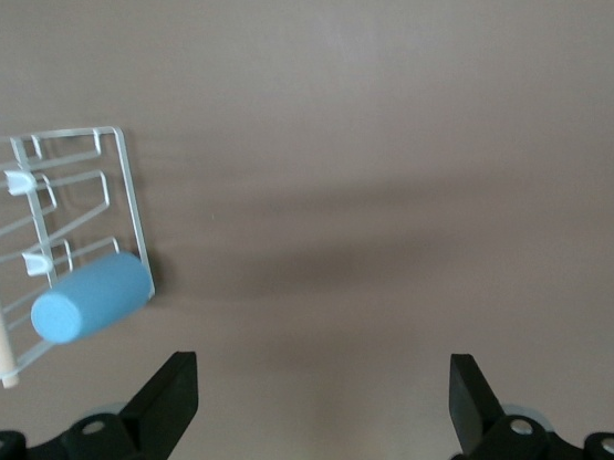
**What is the depth gap between the gripper fingertips and the light-blue cup, along the approach direction only?**
28 cm

**Measure the sideways offset of the light-blue cup from the jaws.**
left: 26 cm

